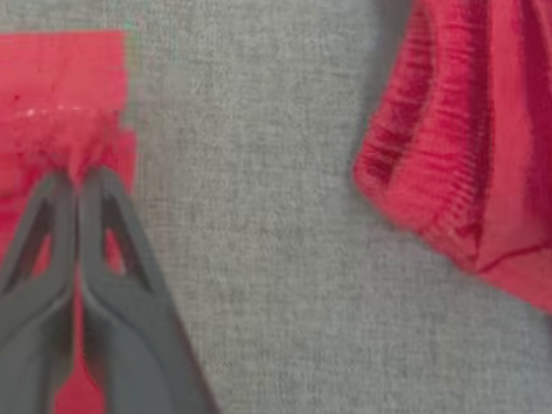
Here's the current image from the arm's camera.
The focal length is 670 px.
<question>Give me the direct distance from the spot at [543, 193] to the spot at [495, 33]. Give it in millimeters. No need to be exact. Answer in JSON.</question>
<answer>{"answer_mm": 34}</answer>
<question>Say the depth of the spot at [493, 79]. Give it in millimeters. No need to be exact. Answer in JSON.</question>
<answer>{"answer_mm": 147}</answer>
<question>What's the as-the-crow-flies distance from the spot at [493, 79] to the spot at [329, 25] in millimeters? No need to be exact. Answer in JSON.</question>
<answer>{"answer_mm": 51}</answer>
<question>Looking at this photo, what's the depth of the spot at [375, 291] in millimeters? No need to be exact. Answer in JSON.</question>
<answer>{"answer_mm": 171}</answer>
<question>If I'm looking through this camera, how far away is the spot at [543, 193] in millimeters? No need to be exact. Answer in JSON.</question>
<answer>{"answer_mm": 146}</answer>
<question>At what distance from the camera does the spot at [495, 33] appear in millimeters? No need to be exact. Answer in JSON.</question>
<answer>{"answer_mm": 150}</answer>
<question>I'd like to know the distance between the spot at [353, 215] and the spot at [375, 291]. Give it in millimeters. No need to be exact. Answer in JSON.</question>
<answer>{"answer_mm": 19}</answer>
